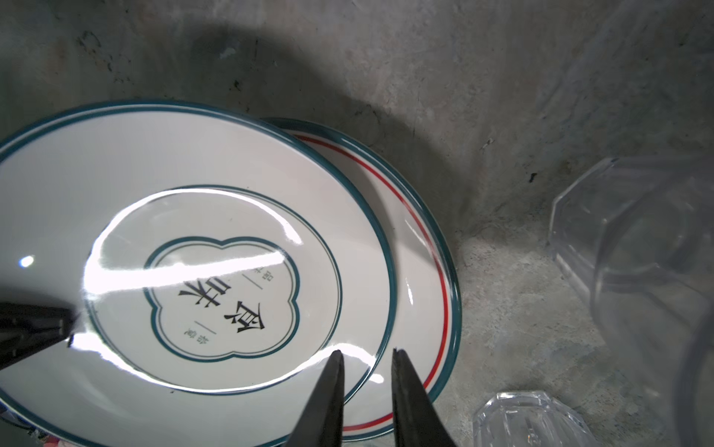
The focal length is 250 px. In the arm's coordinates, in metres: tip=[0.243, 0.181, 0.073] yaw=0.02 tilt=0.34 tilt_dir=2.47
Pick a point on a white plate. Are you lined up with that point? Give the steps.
White plate: pixel (234, 276)
Spot straight below the gripper: (384, 301)
Gap right in the image ≈ -0.078 m
Gap up in the image ≈ 0.012 m
Image right, in the arm's axes = (cos(yaw), sin(yaw)) = (cos(0.02), sin(0.02)) = (1.000, 0.020)
Image up, in the arm's axes = (-sin(yaw), cos(yaw)) = (-0.020, 1.000)
Move = gap right · image right + gap up · image up = -0.078 · (1.000, 0.020) + 0.012 · (-0.020, 1.000) = (-0.078, 0.010) m
New position = tip + move = (0.243, 0.181) + (-0.078, 0.010) = (0.165, 0.191) m
Length of the move = √((-0.078)² + 0.010²) = 0.079 m
Lined up (within 0.02 m)? 0.079 ≥ 0.02, so no
